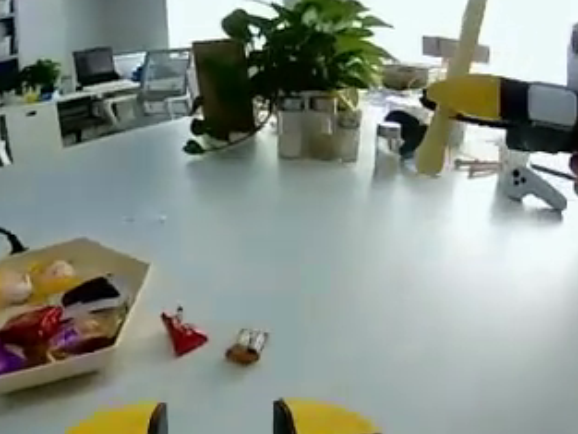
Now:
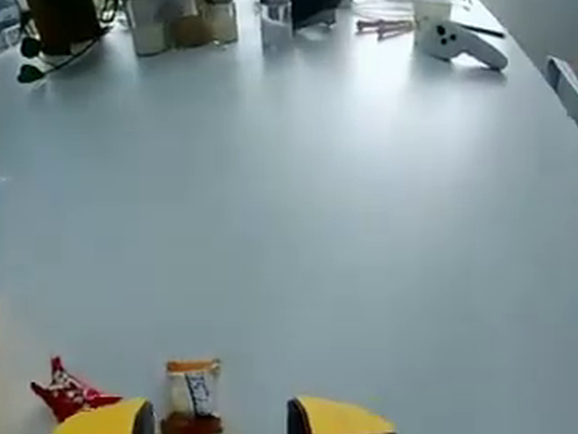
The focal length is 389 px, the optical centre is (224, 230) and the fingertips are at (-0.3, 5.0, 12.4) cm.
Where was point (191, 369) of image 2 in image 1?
[253, 331]
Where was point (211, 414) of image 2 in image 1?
[256, 351]
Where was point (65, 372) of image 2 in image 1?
[185, 313]
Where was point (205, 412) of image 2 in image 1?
[253, 349]
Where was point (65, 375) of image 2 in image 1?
[182, 317]
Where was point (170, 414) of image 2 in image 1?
[234, 345]
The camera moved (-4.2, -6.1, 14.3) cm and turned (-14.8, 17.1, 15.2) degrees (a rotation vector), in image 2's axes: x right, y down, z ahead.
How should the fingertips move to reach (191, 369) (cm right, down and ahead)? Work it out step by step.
In image 1: (253, 331)
Lens distortion: small
With the camera's turn undone = (253, 331) rotated by (14.8, -17.1, -15.2) degrees = (149, 234)
Parallax in y = 234 - 369 = -135 px
Pixels from centre = 234 - 230 = 4 px
Depth = (focal length × move down - pixels from centre × move ahead) / parallax = (389 × (-6.1) - 4 × 14.3) / (-135) = (-2372.9 - 57.2) / (-135) = -2430.1 / (-135) = 18.0 cm
Right of the camera ≈ -1.6 cm
Down from the camera ≈ 6.8 cm
From the fingertips = (right, down, depth) - fingertips = (-1.6, 6.8, 18.0) - (-0.3, 5.0, 12.4) = (-1.3, 1.8, 5.6) cm
Between the fingers? no
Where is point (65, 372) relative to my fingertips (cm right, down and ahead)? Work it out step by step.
In image 1: (185, 313)
Lens distortion: too large to triangulate
Estimated depth ≈ 17.2 cm
Right of the camera ≈ -7.8 cm
Down from the camera ≈ 7.0 cm
From the fingertips = (right, down, depth) - fingertips = (-7.8, 7.0, 17.2) - (-0.3, 5.0, 12.4) = (-7.5, 2.0, 4.8) cm
Between the fingers? no
